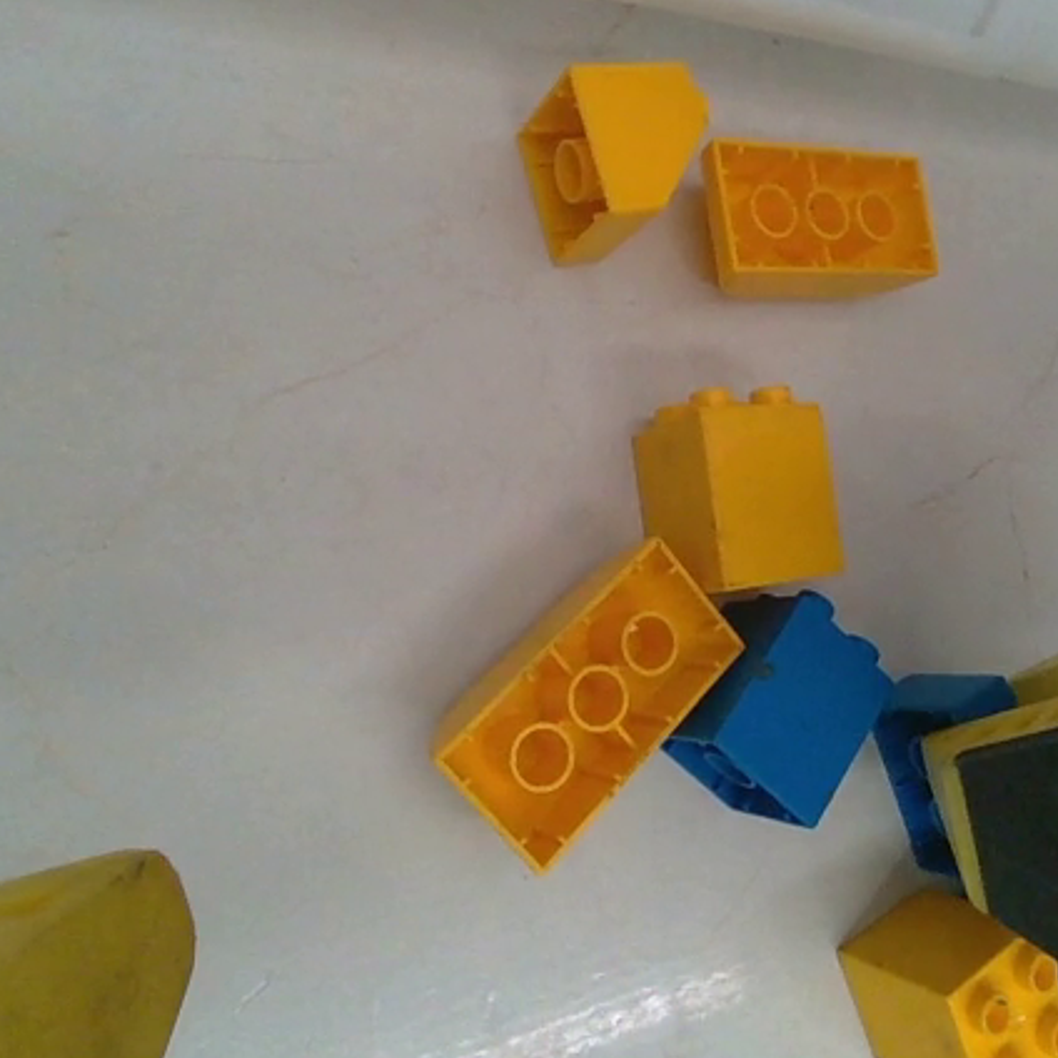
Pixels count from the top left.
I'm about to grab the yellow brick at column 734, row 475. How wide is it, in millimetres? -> 43
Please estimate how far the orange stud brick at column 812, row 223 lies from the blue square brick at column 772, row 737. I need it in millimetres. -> 122
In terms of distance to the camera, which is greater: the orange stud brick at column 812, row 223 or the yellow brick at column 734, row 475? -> orange stud brick
